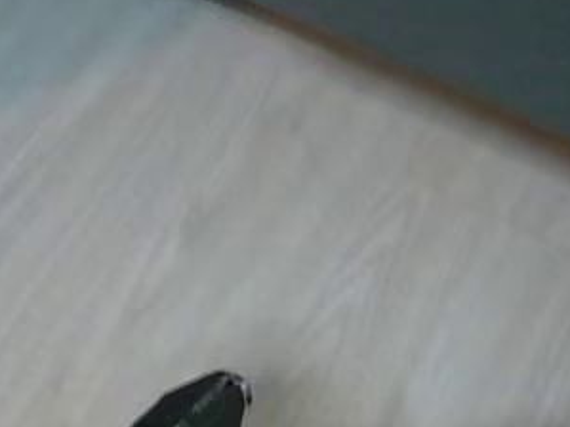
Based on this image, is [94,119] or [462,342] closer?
[462,342]

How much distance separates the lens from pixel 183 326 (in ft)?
1.915

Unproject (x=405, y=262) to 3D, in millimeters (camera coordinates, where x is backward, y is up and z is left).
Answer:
(-578, -36, -90)

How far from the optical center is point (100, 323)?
0.596 m

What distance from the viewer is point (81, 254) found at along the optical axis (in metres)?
0.628

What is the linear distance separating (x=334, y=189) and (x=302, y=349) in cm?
13.2

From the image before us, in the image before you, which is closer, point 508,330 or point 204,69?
point 508,330

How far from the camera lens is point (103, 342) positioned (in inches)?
23.15

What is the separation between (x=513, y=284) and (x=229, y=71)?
12.06 inches

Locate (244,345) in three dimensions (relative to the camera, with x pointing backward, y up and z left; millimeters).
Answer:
(-569, -96, 28)

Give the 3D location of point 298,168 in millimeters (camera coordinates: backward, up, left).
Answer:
(-632, 35, -12)

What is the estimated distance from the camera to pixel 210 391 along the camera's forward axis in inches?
4.01

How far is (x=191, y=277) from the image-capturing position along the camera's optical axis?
60.3 centimetres

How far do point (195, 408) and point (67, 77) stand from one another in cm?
66.7

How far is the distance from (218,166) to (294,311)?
0.143 meters

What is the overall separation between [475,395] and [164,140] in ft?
1.078

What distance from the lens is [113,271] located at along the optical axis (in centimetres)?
61.5

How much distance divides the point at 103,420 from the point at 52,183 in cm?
20.8

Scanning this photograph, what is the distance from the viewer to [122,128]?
0.682m

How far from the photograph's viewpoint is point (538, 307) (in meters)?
0.537
